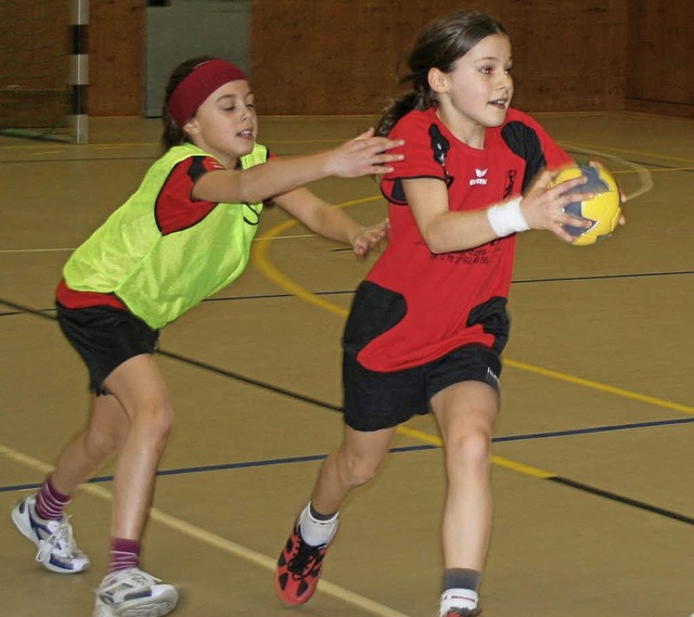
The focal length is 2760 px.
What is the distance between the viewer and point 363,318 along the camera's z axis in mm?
6126

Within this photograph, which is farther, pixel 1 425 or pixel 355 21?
pixel 355 21

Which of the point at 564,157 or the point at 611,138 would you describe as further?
the point at 611,138

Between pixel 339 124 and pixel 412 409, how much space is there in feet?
75.2

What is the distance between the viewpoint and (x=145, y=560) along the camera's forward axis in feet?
22.5

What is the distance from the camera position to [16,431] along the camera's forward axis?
8951 mm

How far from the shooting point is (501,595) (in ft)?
21.2

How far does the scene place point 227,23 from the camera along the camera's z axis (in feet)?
95.0

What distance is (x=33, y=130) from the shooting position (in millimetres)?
26396

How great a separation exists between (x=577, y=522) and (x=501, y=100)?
185 cm

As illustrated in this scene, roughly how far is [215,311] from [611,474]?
173 inches

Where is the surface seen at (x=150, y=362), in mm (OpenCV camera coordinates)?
(-461, 127, 6475)

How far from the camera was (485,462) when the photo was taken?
18.4ft

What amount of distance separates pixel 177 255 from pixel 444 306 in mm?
825

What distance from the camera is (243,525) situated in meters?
7.35

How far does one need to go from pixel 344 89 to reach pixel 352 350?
24.7 m

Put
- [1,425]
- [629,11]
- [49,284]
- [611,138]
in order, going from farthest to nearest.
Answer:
[629,11], [611,138], [49,284], [1,425]

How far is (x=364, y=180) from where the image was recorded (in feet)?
70.4

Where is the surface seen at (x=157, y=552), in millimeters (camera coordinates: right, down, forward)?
(-478, 616, 6973)

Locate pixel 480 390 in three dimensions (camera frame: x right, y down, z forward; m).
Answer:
(0.28, 0.18, 5.87)

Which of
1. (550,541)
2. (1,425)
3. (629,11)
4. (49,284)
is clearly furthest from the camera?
(629,11)

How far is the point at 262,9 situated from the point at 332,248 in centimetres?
1439

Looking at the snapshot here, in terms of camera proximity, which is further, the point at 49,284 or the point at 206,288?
the point at 49,284
